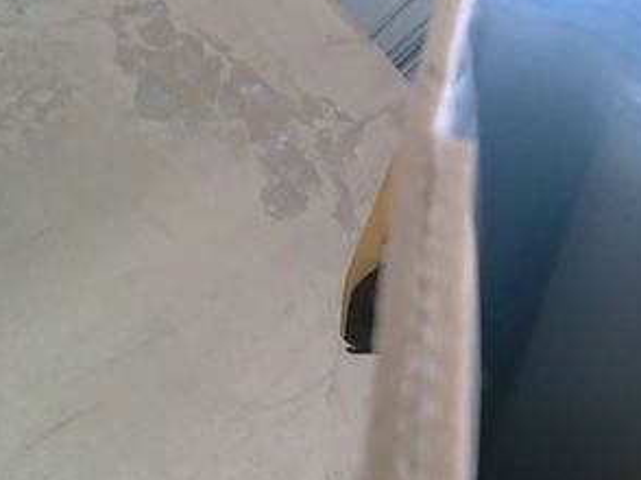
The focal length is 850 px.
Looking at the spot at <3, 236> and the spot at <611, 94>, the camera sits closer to the spot at <611, 94>.
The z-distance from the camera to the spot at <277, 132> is 517 mm.
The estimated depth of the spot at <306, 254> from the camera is 478 mm.
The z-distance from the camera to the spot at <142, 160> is 437 mm.
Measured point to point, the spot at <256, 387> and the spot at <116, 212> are 104 mm apart.
